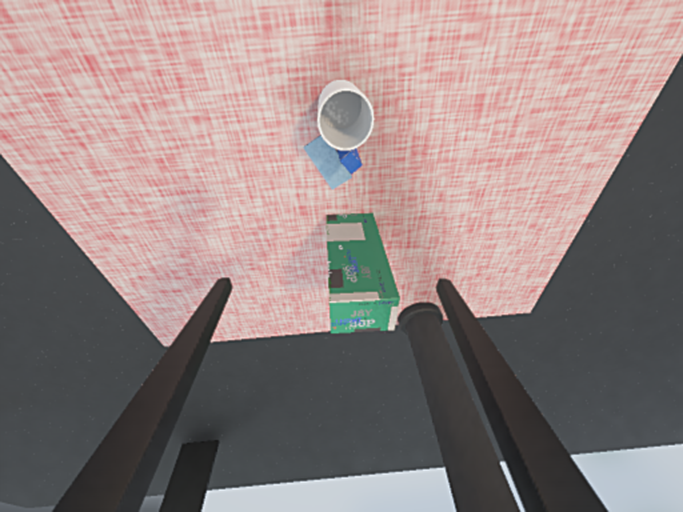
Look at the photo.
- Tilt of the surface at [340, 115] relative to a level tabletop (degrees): 0
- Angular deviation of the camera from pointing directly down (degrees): 38
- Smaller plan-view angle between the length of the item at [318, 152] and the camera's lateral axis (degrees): 58
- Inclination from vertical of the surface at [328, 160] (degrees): 90
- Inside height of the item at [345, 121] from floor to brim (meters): 0.08
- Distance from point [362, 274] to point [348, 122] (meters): 0.18
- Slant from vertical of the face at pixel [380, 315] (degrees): 90
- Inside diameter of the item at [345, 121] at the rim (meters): 0.05
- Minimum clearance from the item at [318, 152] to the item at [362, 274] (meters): 0.04
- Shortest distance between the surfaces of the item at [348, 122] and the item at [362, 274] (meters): 0.11
